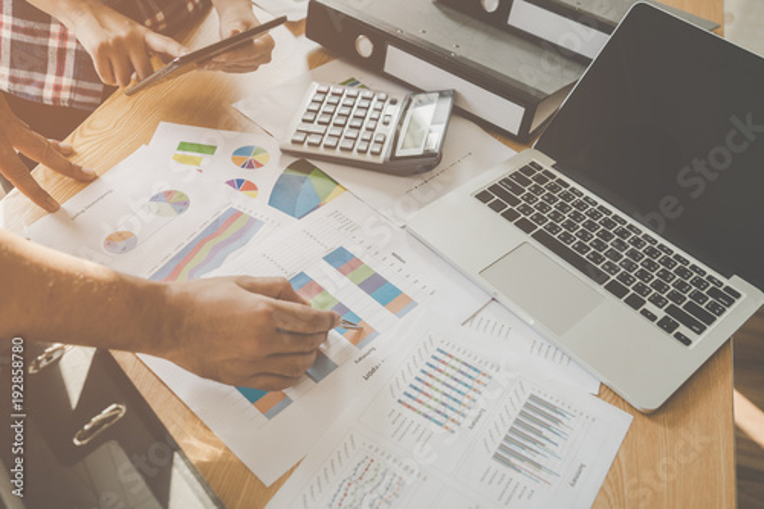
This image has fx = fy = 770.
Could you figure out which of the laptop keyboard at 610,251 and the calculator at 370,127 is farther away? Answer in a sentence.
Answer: Measured from the camera, the farther of the laptop keyboard at 610,251 and the calculator at 370,127 is the calculator.
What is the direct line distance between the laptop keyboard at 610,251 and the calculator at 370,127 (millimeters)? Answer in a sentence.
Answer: The distance separating the laptop keyboard at 610,251 and the calculator at 370,127 is roughly 273 mm.
